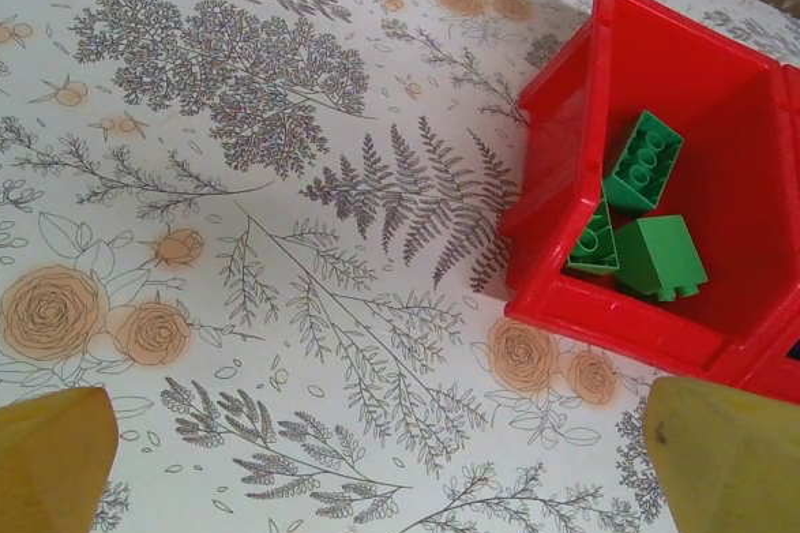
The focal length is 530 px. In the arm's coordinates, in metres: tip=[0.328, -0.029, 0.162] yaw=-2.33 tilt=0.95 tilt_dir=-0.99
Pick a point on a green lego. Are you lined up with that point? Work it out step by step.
Green lego: at (658, 261)
Going straight down, the gripper lands at: (270, 447)
Error right in the picture ≈ 0.189 m
Error up in the picture ≈ 0.087 m
Picture right, in the arm's axes = (cos(yaw), sin(yaw)) = (cos(-2.33), sin(-2.33)) = (-0.688, -0.725)
Picture up, in the arm's axes = (-sin(yaw), cos(yaw)) = (0.725, -0.688)
Move = error right × picture right + error up × picture up = 0.189 × (-0.688, -0.725) + 0.087 × (0.725, -0.688) = (-0.067, -0.197) m
Target = tip + move = (0.328, -0.029) + (-0.067, -0.197) = (0.261, -0.226) m
Distance to move = √((-0.067)² + (-0.197)²) = 0.208 m
Lined up (within 0.02 m)? 0.208 ≥ 0.02, so no
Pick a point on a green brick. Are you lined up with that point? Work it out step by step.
Green brick: at (592, 255)
Going straight down, the gripper lands at: (270, 447)
Error right in the picture ≈ 0.162 m
Error up in the picture ≈ 0.094 m
Picture right, in the arm's axes = (cos(yaw), sin(yaw)) = (cos(-2.33), sin(-2.33)) = (-0.688, -0.725)
Picture up, in the arm's axes = (-sin(yaw), cos(yaw)) = (0.725, -0.688)
Move = error right × picture right + error up × picture up = 0.162 × (-0.688, -0.725) + 0.094 × (0.725, -0.688) = (-0.043, -0.182) m
Target = tip + move = (0.328, -0.029) + (-0.043, -0.182) = (0.285, -0.211) m
Distance to move = √((-0.043)² + (-0.182)²) = 0.187 m
Lined up (within 0.02 m)? 0.187 ≥ 0.02, so no
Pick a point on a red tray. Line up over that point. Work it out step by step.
Red tray: at (638, 57)
Going straight down, the gripper lands at: (270, 447)
Error right in the picture ≈ 0.188 m
Error up in the picture ≈ 0.203 m
Picture right, in the arm's axes = (cos(yaw), sin(yaw)) = (cos(-2.33), sin(-2.33)) = (-0.688, -0.725)
Picture up, in the arm's axes = (-sin(yaw), cos(yaw)) = (0.725, -0.688)
Move = error right × picture right + error up × picture up = 0.188 × (-0.688, -0.725) + 0.203 × (0.725, -0.688) = (0.018, -0.276) m
Target = tip + move = (0.328, -0.029) + (0.018, -0.276) = (0.346, -0.305) m
Distance to move = √(0.018² + (-0.276)²) = 0.277 m
Already lined up (within 0.02 m)? 0.277 ≥ 0.02, so no
